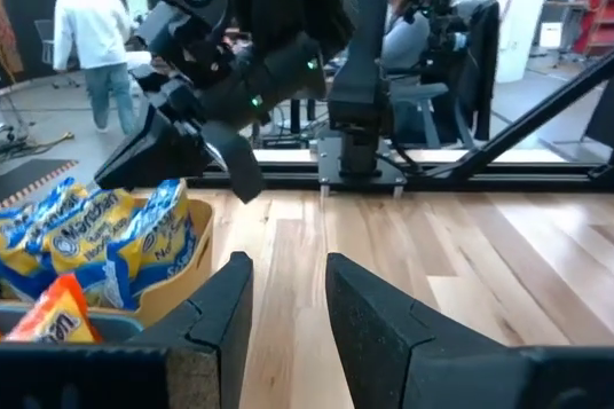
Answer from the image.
To be in line with the orange packet near 55,323, the fingertips should slide 12.4 centimetres left.
To be in line with the blue-and-yellow noodle packet near 151,252, the fingertips should slide 9.2 centimetres left.
Ignoring sideways offset, the blue-and-yellow noodle packet near 151,252 is ahead of the fingertips along the gripper's pointing direction by 15.3 centimetres.
The gripper's remaining advance to be level with the orange packet near 55,323 is 7.3 centimetres.
